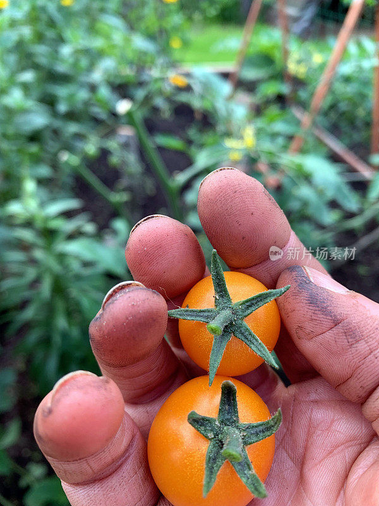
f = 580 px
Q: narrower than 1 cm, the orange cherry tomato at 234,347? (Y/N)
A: N
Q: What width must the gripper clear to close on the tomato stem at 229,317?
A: ~3.1 cm
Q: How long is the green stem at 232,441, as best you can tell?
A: ~2.7 cm
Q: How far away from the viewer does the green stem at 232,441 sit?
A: ~12.9 cm
